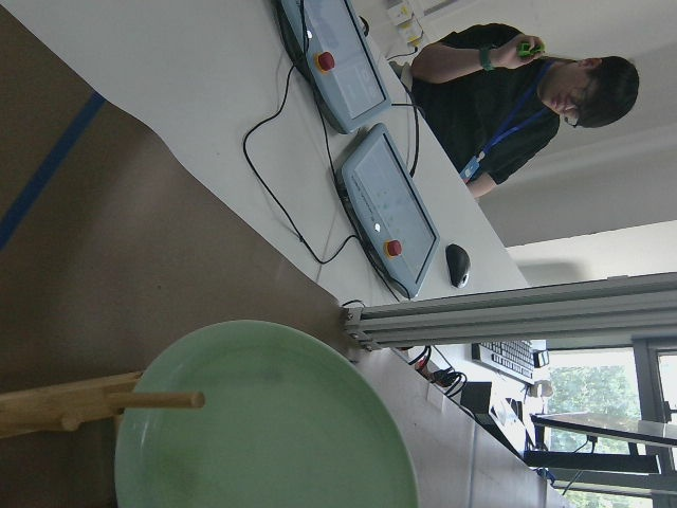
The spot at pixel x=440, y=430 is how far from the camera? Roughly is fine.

The spot at pixel x=440, y=430 sits about 0.79 metres away.

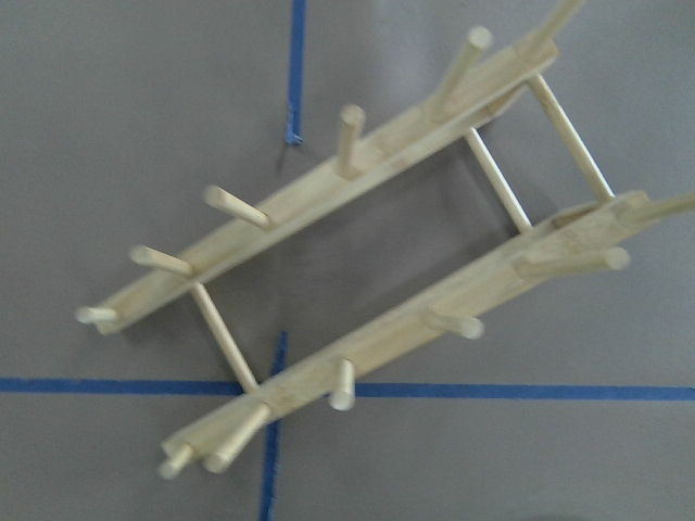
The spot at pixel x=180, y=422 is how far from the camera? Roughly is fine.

The spot at pixel x=180, y=422 sits about 0.34 metres away.

